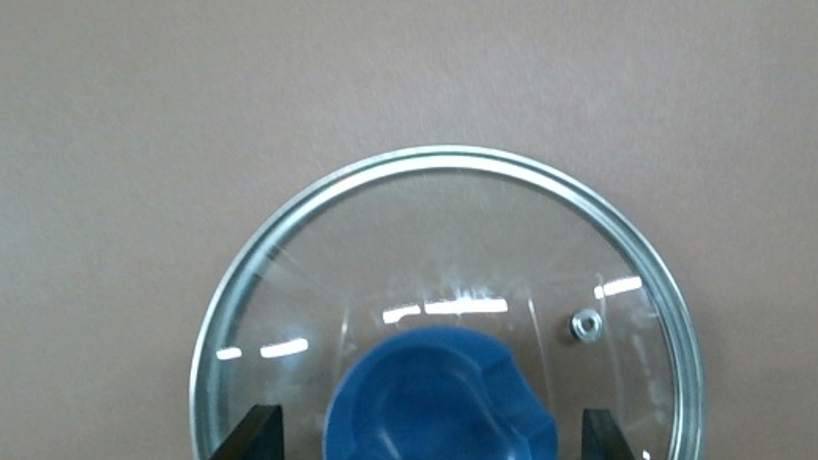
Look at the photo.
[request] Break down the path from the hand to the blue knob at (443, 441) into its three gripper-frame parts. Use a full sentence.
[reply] In the end effector's own frame, reaching the blue knob at (443, 441) takes a move of 0.1 in to the right, 0.0 in down and 0.3 in back.
